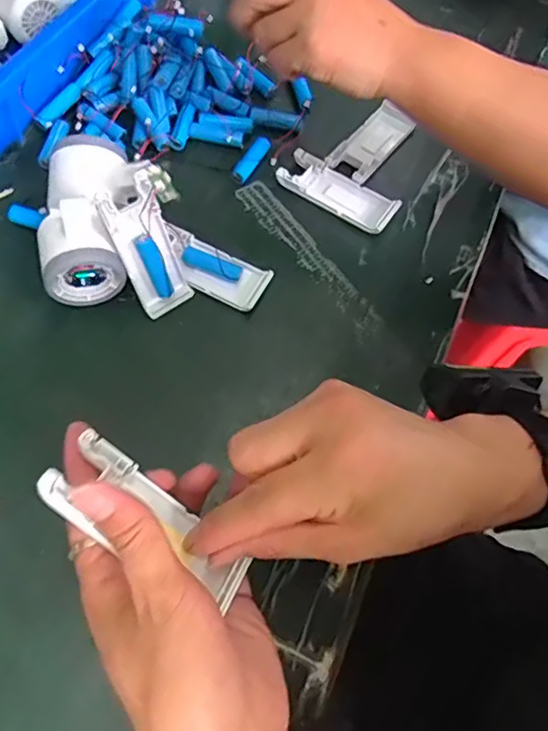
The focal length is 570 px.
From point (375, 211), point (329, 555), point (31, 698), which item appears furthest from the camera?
point (375, 211)

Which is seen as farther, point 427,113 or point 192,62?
point 192,62

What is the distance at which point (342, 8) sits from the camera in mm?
354

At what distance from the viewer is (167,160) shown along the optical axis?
1.647 feet

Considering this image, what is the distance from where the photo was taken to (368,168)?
50.7 centimetres

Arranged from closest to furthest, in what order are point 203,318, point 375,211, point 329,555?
point 329,555
point 203,318
point 375,211

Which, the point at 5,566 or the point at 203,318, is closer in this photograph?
the point at 5,566

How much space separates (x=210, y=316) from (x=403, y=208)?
0.196 m

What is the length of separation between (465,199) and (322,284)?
0.165 metres

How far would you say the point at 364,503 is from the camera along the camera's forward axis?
0.247 meters

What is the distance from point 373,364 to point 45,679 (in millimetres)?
291

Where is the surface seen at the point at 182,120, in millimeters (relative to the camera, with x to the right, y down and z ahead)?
(-84, -227, 509)

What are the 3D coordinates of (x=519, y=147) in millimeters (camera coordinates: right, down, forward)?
(161, -144, 380)

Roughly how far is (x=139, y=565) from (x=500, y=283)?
62.4cm

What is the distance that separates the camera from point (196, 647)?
0.227 meters

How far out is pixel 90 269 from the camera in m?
0.394

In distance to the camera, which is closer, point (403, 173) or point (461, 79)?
point (461, 79)

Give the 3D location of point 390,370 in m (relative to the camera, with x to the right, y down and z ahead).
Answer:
(0.086, 0.003, 0.428)

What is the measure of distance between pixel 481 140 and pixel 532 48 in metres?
0.364

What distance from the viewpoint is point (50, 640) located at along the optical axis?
0.330 m

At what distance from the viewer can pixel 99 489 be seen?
0.770 ft

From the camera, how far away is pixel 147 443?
385 millimetres

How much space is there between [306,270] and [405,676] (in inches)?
11.63
